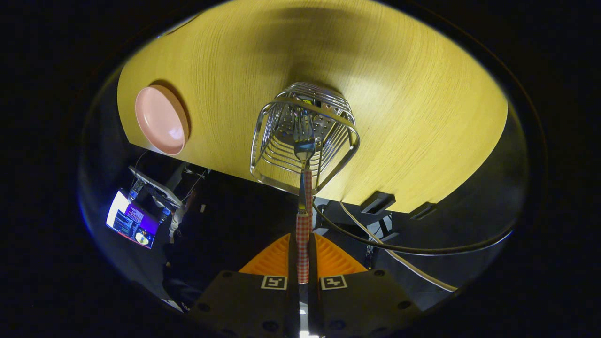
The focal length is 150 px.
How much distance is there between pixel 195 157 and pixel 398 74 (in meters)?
0.44

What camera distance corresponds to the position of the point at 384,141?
19.2cm

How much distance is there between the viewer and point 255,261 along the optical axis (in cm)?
8.5

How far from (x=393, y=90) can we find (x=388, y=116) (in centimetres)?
4.2

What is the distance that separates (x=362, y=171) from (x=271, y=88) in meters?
0.20

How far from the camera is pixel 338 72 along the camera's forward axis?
0.435 ft

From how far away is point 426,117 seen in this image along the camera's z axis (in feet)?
0.46

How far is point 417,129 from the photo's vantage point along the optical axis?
0.16 m

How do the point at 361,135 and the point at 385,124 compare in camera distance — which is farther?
the point at 361,135

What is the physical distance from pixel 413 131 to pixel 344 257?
0.20m

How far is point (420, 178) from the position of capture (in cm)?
22.9

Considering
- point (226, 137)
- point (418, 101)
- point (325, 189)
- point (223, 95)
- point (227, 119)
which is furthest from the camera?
point (325, 189)

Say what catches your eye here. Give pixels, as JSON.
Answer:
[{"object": "pink plate", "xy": [159, 119]}, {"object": "fork", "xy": [304, 187]}, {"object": "cable", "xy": [403, 249]}, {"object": "wire cutlery holder", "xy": [263, 140]}]

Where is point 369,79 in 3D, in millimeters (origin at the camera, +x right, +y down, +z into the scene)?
(73, -123, 129)

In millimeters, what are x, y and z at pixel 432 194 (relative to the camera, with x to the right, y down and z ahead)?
(294, 50, 260)

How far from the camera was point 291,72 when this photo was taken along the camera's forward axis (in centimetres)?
14.3

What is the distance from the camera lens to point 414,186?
9.81 inches

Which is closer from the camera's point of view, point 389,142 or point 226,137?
point 389,142
